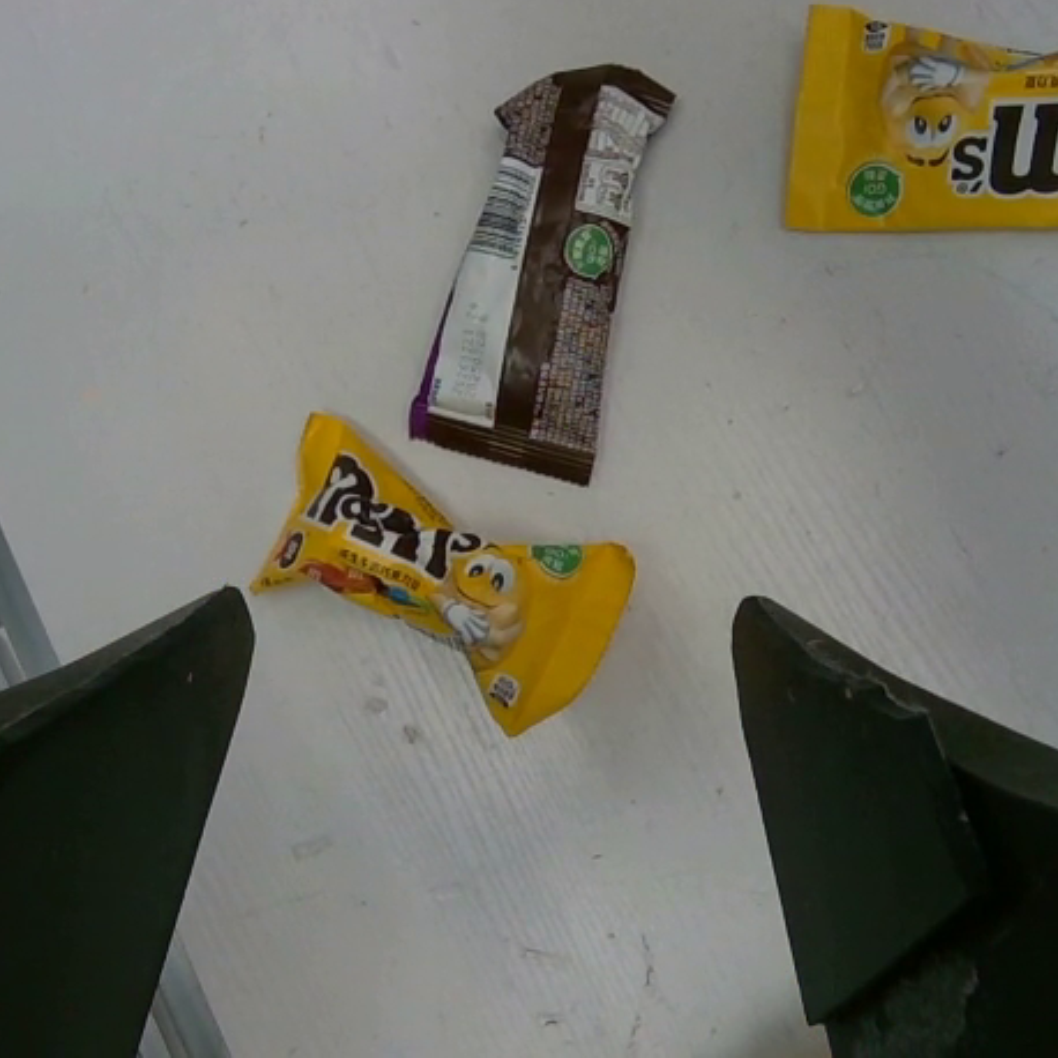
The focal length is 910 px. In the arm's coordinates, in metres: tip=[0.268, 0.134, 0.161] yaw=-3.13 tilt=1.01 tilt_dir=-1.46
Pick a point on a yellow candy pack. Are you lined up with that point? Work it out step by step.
Yellow candy pack: at (530, 613)
Spot straight below the gripper: (562, 621)
Offset right in the picture ≈ -0.009 m
Offset up in the picture ≈ 0.002 m
Picture right, in the arm's axes = (cos(yaw), sin(yaw)) = (cos(-3.13), sin(-3.13)) = (-1.000, -0.012)
Picture up, in the arm's axes = (-sin(yaw), cos(yaw)) = (0.012, -1.000)
Move = offset right × picture right + offset up × picture up = -0.009 × (-1.000, -0.012) + 0.002 × (0.012, -1.000) = (0.009, -0.002) m
Goal = tip + move = (0.268, 0.134) + (0.009, -0.002) = (0.277, 0.132) m
Distance to move = √(0.009² + (-0.002)²) = 0.009 m
Lined up (within 0.02 m)? 0.009 < 0.02, so yes
